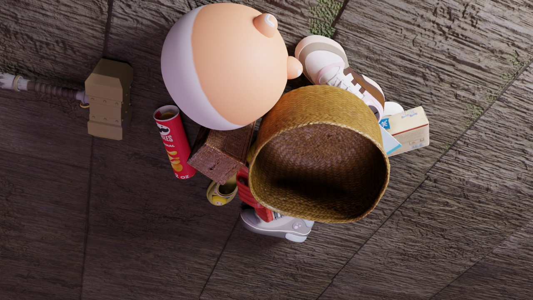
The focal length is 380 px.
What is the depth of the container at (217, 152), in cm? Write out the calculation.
Opposite edges: (187, 162), (255, 121)
Actual size across the line of sight ≈ 20.6 cm
Size in the image = sqrt((255 - 187)^2 + (162 - 121)^2) = 79 px
Distance from the camera = focal length * actual size / size in the image = 380 * 20.6 / 79 = 99.1 cm
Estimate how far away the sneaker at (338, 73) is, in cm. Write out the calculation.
Opposite edges: (301, 39), (381, 119)
Actual size across the line of sight ≈ 27.6 cm
Size in the image = sqrt((381 - 301)^2 + (119 - 39)^2) = 113 px
Distance from the camera = focal length * actual size / size in the image = 380 * 27.6 / 113 = 92.8 cm
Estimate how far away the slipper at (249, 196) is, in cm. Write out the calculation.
Opposite edges: (238, 170), (268, 222)
Actual size across the line of sight ≈ 18.0 cm
Size in the image = sqrt((268 - 238)^2 + (222 - 170)^2) = 60 px
Distance from the camera = focal length * actual size / size in the image = 380 * 18.0 / 60 = 114.0 cm
